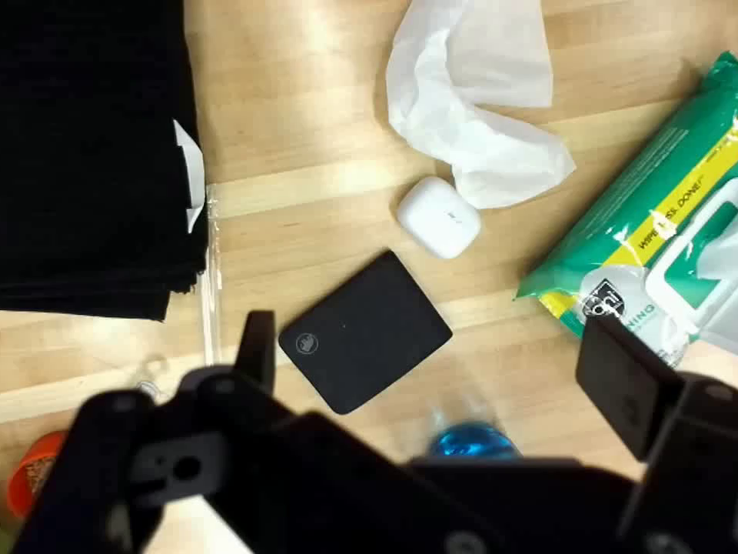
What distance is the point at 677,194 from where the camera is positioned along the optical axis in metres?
0.43

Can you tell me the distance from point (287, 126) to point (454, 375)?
0.838ft

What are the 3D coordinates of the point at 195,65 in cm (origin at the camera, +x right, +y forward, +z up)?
(-12.3, 39.1, 14.9)

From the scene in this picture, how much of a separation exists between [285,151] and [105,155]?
0.13 meters

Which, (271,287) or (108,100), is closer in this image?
(108,100)

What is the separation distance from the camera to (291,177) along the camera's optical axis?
42.6 cm

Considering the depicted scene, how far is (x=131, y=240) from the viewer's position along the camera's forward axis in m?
0.40

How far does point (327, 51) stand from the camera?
15.95 inches

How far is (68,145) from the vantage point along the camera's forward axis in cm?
37.9

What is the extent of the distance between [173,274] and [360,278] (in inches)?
5.68

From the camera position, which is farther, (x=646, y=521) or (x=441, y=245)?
(x=441, y=245)

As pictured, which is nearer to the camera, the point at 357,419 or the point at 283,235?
the point at 283,235

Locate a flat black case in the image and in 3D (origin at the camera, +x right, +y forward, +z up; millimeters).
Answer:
(365,332), at (-3, 458, -45)

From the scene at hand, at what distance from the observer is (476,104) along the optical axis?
0.43 meters

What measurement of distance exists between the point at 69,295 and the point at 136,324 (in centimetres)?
5.4

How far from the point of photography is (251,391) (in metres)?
0.11

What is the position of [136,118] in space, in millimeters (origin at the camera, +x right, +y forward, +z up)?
(-163, 384, 111)

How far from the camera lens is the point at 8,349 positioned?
423 millimetres
